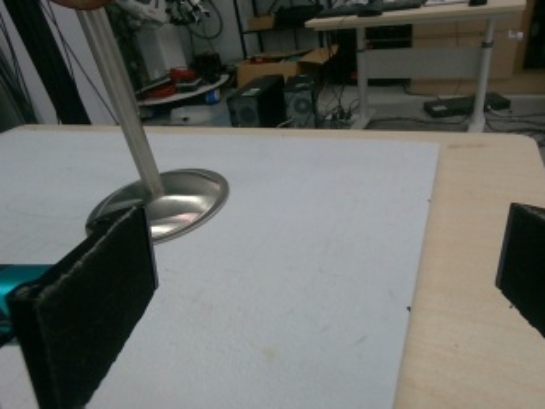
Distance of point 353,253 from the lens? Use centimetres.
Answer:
Approx. 28.2 cm.
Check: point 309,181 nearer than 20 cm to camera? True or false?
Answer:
False.
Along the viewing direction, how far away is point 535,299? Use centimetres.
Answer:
Approx. 7.8 cm.
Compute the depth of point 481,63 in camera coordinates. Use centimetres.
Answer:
Approx. 166.0 cm.
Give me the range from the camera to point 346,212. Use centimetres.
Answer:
Approx. 32.9 cm.
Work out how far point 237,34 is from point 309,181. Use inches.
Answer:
Approx. 135.1 in.
